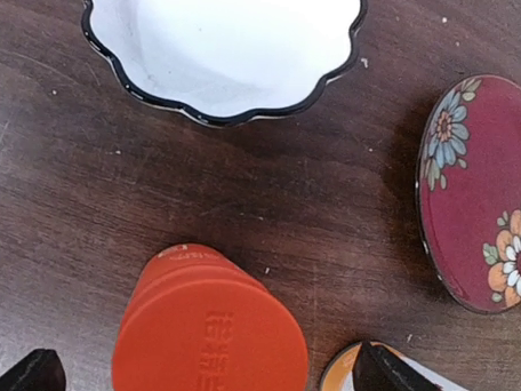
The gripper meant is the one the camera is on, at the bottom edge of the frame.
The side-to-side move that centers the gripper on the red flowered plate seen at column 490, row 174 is 7.5 inches right.
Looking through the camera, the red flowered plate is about 8.3 inches away.
